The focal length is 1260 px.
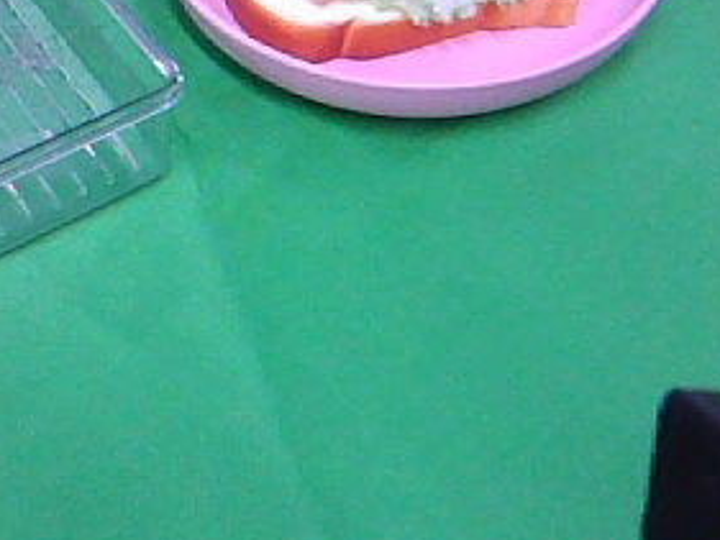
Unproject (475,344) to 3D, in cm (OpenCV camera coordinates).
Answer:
(3.8, 2.4, 42.9)

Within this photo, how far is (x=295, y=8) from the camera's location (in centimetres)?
48.6

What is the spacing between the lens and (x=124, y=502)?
1.268 feet

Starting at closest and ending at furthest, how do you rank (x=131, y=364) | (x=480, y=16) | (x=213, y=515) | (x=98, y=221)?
(x=213, y=515) → (x=131, y=364) → (x=98, y=221) → (x=480, y=16)

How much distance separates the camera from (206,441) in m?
0.401

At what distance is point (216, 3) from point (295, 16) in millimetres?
38

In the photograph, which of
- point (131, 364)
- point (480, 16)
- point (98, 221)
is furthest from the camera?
point (480, 16)

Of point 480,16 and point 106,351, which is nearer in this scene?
point 106,351

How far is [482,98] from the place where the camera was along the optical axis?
46.9 cm

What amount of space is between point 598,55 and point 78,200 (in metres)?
0.199

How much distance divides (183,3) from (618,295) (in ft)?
0.693

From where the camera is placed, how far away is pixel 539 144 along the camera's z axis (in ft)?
1.587

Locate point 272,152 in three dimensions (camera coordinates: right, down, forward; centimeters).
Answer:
(-3.2, -4.4, 47.2)

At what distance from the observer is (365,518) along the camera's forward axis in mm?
391

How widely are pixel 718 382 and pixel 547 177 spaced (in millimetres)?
95

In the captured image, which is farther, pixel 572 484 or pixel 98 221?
pixel 98 221

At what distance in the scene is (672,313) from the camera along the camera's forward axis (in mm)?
443

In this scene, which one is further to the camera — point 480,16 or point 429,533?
point 480,16

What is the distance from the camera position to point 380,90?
461 mm

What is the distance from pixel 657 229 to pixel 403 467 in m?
0.135

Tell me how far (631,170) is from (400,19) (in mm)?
103

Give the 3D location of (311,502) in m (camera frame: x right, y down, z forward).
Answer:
(-0.015, 0.070, 0.392)

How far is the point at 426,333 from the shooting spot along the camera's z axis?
43.0 cm
